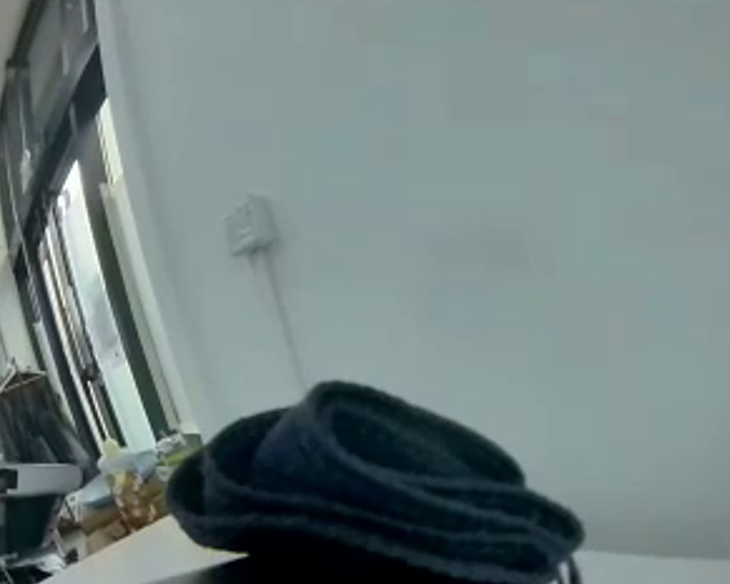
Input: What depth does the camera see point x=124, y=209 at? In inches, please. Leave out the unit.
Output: 60.6
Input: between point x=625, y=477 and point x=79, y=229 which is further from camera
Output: point x=79, y=229
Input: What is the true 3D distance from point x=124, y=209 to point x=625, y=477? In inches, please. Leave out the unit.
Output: 75.8
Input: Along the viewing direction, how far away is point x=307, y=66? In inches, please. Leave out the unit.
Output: 21.8
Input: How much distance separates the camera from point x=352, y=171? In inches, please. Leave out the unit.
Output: 21.1
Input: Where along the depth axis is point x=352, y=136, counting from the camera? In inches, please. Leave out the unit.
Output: 20.8
